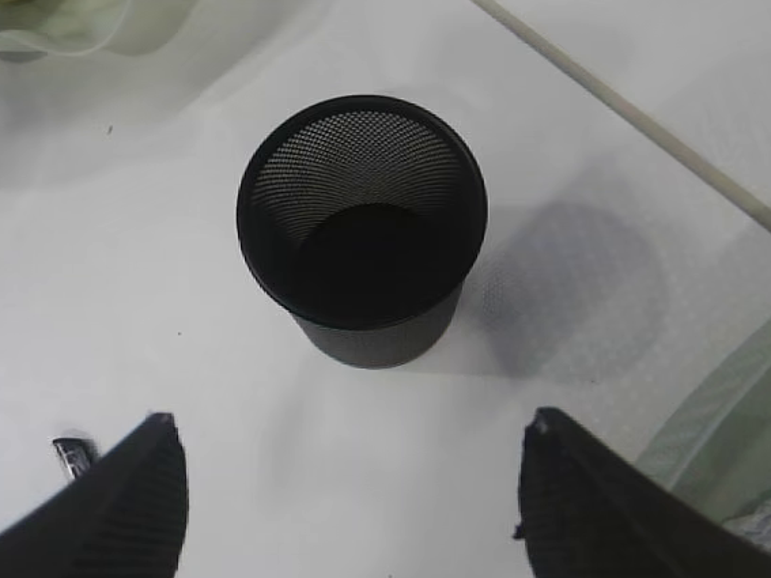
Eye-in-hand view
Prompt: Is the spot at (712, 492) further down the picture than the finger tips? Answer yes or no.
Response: yes

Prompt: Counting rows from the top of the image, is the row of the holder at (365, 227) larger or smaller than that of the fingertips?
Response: smaller

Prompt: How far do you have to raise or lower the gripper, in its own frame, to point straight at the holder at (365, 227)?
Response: 1.3 inches down

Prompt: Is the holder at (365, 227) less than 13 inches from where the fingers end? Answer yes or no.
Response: yes

